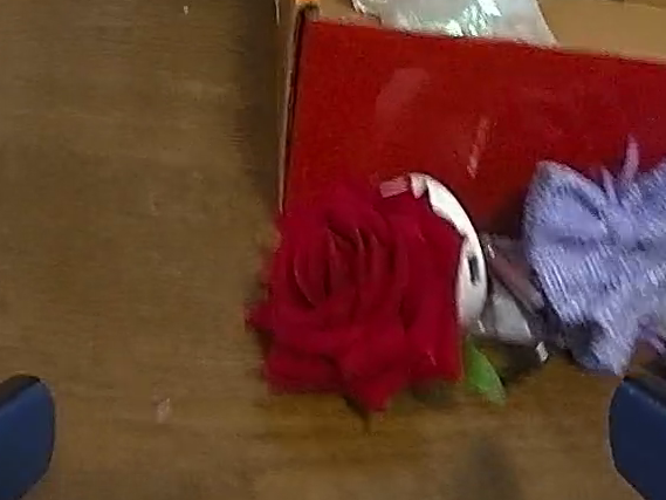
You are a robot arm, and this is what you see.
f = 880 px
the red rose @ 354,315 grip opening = 4.4 cm
